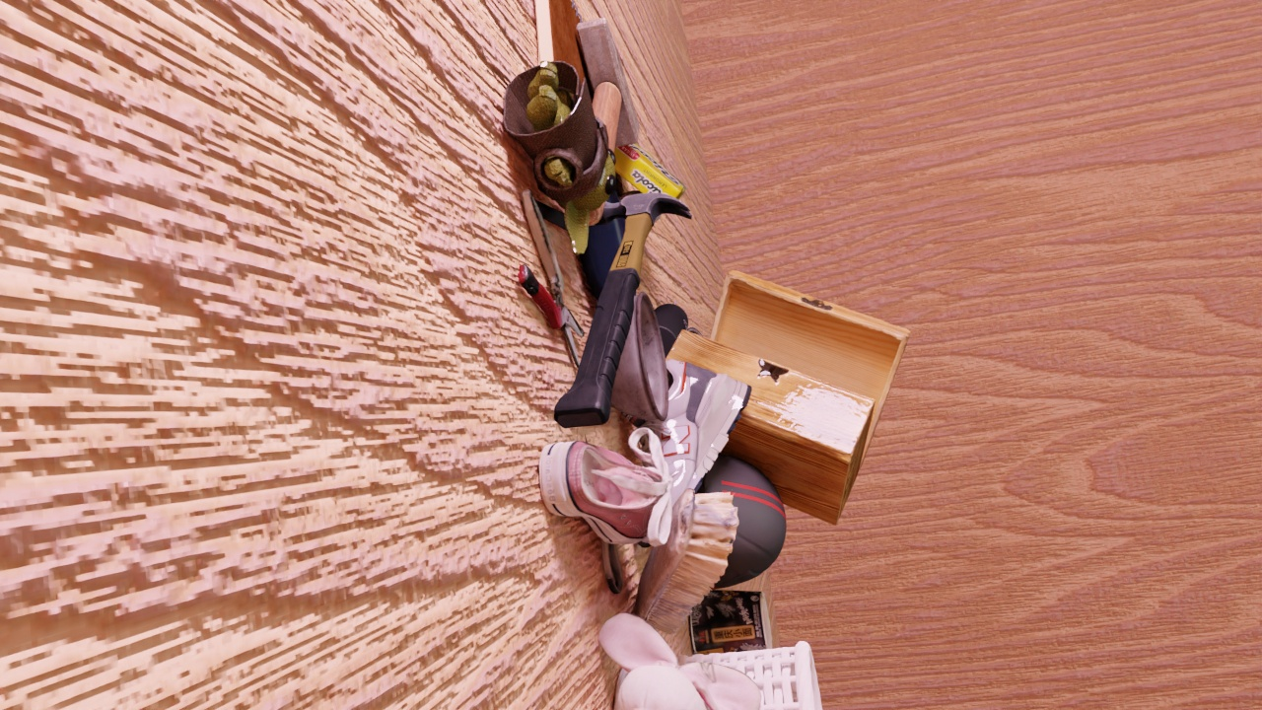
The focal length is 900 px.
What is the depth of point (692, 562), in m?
0.88
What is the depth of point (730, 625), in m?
1.32
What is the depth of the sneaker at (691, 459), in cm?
108.7
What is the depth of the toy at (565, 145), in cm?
84.2
